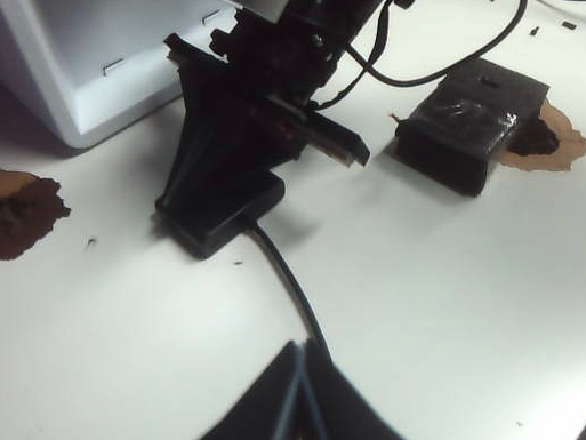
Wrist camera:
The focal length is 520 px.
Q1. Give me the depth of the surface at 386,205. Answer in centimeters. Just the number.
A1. 35.9

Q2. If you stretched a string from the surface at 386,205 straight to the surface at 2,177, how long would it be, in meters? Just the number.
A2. 0.283

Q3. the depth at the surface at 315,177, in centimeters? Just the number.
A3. 37.6

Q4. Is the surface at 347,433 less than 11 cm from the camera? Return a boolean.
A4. True

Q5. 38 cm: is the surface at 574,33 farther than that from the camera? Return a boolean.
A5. True

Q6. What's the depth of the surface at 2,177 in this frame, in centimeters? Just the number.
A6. 39.0

